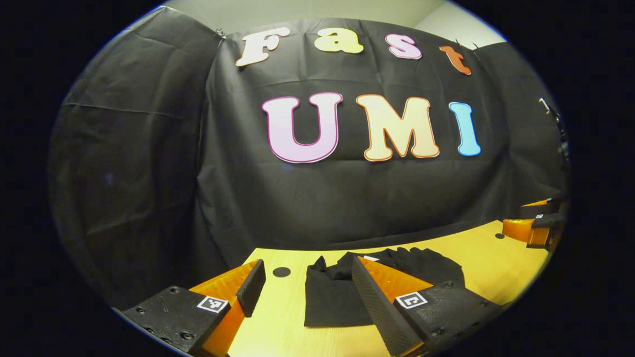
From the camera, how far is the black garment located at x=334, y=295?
32.7 cm

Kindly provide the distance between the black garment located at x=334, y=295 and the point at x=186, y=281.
59.7 cm

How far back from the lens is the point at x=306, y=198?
63.1 cm

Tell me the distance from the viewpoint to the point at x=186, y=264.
47.4 cm

